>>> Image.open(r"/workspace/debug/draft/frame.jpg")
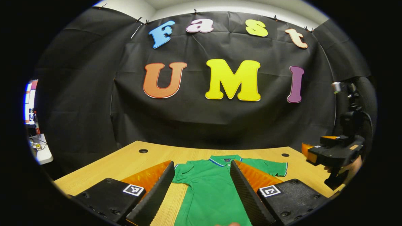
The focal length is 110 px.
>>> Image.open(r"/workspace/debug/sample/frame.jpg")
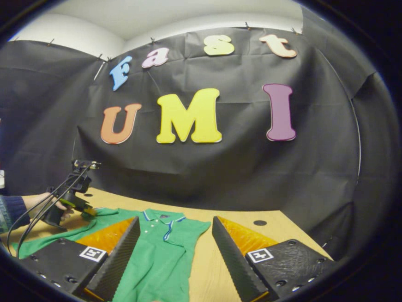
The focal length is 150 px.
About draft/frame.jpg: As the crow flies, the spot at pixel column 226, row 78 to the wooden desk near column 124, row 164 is 73.6 centimetres.
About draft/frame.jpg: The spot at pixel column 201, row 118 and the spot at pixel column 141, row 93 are 44.9 centimetres apart.
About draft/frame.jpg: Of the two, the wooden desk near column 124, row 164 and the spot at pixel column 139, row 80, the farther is the spot at pixel column 139, row 80.
